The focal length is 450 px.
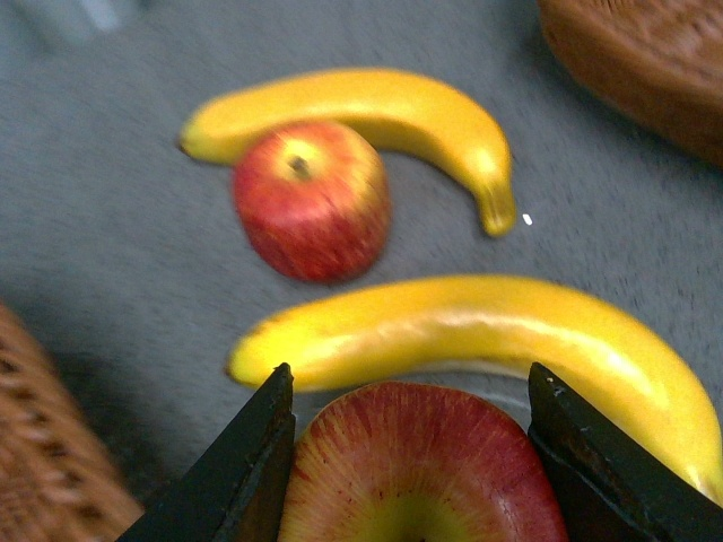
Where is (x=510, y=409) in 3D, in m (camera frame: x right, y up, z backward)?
(0.063, -0.056, -0.190)

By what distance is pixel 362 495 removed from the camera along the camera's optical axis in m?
0.078

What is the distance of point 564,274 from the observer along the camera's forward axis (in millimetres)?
217

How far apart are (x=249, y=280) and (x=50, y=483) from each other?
0.406 ft

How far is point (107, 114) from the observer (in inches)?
12.16

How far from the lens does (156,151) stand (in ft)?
0.935

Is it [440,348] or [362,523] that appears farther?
[440,348]

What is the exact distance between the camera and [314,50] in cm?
32.1

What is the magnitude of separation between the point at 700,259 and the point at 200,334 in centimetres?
24.5

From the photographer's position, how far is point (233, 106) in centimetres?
24.9

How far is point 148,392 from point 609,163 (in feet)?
0.871

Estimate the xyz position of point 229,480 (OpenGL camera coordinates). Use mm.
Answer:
(-19, -30, -66)

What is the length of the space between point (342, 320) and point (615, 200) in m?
0.163

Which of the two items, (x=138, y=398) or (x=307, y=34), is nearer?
(x=138, y=398)

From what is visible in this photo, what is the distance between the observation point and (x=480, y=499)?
0.249 ft

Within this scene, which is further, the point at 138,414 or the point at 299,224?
the point at 138,414

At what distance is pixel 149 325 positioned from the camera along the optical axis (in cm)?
22.3
